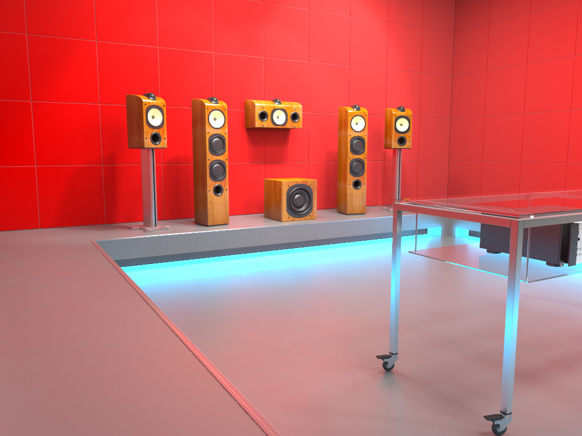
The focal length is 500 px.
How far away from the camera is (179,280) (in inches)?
135

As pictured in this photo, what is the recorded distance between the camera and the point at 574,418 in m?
1.66

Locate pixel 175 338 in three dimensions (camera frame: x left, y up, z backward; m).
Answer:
(0.39, -0.40, -1.69)

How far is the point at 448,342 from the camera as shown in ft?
7.61

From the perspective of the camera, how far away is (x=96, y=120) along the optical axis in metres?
4.14

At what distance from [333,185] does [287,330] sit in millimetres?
3057

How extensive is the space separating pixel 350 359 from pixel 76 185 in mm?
2964

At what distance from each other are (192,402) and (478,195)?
4.67 ft

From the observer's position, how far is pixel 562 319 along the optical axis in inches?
103

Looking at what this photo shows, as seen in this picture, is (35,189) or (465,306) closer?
(465,306)

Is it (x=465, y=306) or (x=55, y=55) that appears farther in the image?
(x=55, y=55)

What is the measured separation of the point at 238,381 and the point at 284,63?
3673 mm

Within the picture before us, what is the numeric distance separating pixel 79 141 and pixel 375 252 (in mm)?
2624

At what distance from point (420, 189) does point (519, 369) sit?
4.10 meters

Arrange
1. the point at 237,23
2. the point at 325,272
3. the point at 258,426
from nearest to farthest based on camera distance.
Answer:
the point at 258,426 < the point at 325,272 < the point at 237,23

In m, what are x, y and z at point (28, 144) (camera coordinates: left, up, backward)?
(2.05, 0.57, -3.92)

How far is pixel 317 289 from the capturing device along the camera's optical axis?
3196mm

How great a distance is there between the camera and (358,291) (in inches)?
124

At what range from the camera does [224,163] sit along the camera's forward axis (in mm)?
4163

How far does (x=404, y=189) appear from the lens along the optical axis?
5.85 metres

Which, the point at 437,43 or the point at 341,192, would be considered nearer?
the point at 341,192

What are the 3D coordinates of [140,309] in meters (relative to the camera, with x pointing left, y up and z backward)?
(0.60, -0.36, -2.00)

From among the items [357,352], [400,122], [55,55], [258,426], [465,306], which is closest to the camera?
[258,426]
